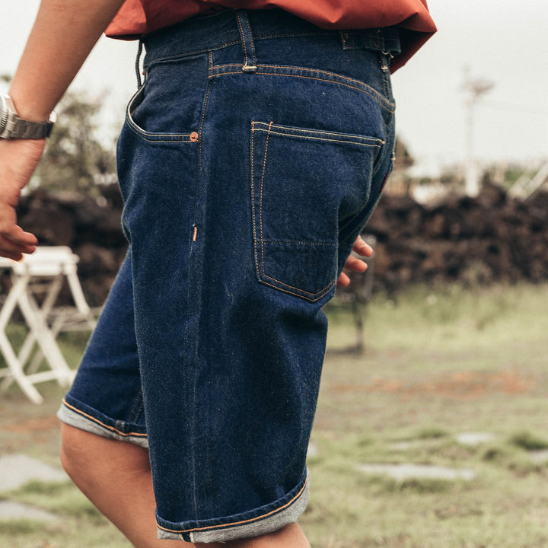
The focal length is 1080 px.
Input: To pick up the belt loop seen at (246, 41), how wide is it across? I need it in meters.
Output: 0.011 m.
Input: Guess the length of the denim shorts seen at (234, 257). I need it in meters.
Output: 0.536 m.
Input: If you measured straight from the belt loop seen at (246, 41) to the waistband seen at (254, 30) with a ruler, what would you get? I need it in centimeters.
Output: 1.7 cm.
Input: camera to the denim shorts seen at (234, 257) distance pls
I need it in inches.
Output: 42.0 in.
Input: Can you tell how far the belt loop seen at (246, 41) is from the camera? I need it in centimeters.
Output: 107.5 cm.
